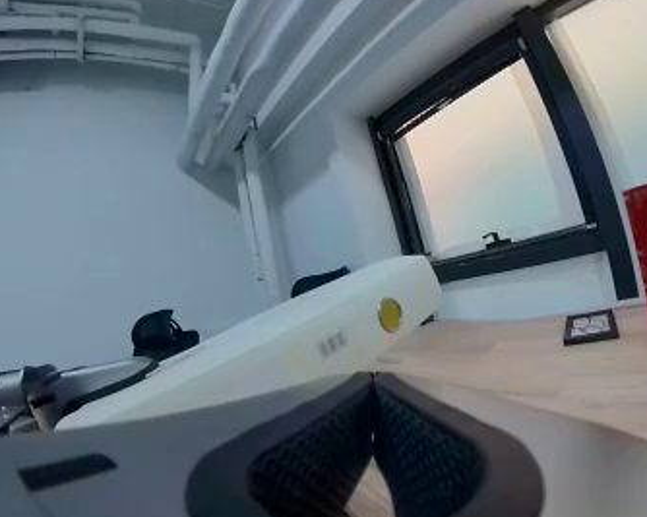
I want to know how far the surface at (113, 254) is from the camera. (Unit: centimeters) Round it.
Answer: Depth: 162 centimeters.
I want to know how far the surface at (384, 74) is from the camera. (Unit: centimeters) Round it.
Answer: Depth: 105 centimeters.
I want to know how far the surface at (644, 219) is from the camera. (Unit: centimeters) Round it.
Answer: Depth: 29 centimeters.
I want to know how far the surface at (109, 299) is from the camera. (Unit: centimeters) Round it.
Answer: Depth: 157 centimeters.
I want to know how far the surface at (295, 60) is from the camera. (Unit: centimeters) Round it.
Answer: Depth: 118 centimeters.
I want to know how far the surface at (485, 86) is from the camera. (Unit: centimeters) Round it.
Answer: Depth: 95 centimeters.
